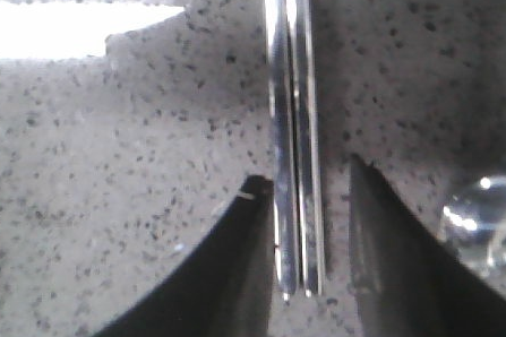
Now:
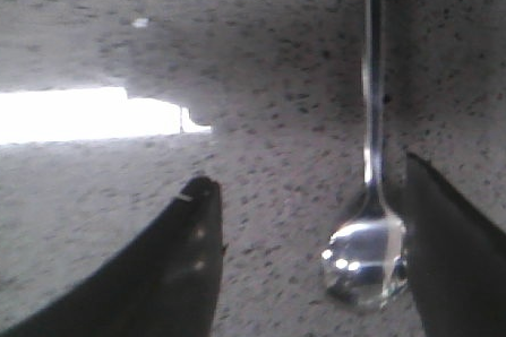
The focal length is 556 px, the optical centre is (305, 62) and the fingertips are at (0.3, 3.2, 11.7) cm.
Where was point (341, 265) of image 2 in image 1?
[457, 221]
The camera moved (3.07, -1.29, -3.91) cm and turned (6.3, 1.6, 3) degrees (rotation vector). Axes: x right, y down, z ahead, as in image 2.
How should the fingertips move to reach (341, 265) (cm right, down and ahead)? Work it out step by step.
Same point in image 1: (457, 221)
Lens distortion: small
Corrected for the turn = (457, 221) rotated by (-6.3, -1.6, -3) degrees = (456, 280)
Parallax in x = 456 − 341 = 115 px
Pixels from centre = 456 − 305 = 151 px
Depth = (focal length × move right − pixels from centre × move ahead) ÷ parallax = (556 × 3.07 − 151 × (-3.91)) ÷ 115 = (1706.92 − (-590.41)) ÷ 115 = 2297.33 ÷ 115 = 20.0 cm
Right of the camera = (x − centre x) × depth ÷ focal length = (341 − 305) × 20.0 ÷ 556 = 1.3 cm
Down from the camera = (y − centre y) × depth ÷ focal length = (265 − 62) × 20.0 ÷ 556 = 7.3 cm
From the fingertips = (right, down, depth) − fingertips = (1.3, 7.3, 20.0) − (0.3, 3.2, 11.7) = (1.0, 4.1, 8.3) cm
Between the fingers? no
